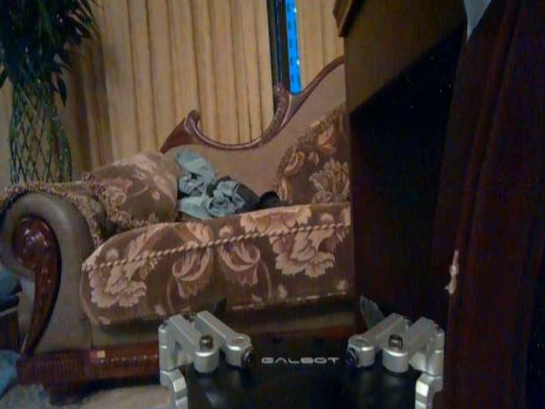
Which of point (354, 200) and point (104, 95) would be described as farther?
point (104, 95)

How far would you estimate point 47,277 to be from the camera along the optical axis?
979 millimetres

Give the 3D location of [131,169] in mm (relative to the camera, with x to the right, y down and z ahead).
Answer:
(-566, -104, 1142)

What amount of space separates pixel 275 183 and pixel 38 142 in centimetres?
165.2

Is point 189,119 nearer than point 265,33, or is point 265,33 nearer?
point 189,119

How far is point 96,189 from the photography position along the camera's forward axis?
104.6cm

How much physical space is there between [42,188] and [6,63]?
52.30 inches

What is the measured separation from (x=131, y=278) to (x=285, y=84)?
1.837 m

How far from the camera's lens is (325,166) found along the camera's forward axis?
146.1 cm

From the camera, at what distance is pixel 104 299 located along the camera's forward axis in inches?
35.50

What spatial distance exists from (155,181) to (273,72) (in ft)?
4.848

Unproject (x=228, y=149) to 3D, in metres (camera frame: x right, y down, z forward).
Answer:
(-0.275, -0.259, 1.802)

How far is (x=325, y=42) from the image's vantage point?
7.468 feet

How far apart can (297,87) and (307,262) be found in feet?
5.618

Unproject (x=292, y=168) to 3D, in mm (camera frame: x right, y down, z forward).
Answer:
(105, -143, 1488)

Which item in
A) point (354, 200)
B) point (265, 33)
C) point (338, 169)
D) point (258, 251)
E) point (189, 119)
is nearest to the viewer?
point (354, 200)

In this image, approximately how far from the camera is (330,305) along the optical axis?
950 millimetres

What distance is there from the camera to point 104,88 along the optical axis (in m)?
2.365

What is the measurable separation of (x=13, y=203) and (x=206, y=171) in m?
0.866

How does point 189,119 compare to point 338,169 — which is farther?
point 189,119

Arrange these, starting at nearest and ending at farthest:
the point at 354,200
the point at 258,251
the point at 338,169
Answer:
the point at 354,200, the point at 258,251, the point at 338,169

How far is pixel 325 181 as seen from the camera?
4.740ft

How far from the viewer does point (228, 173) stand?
1766 millimetres
